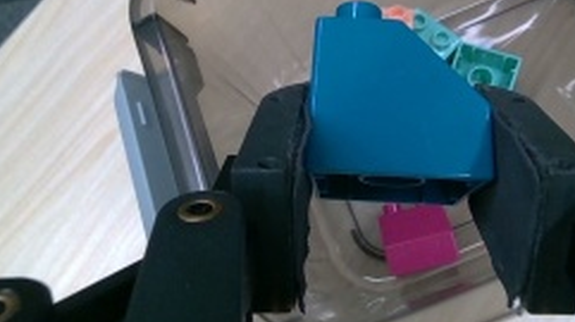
width of the blue block at [399, 146] in scene	3 centimetres
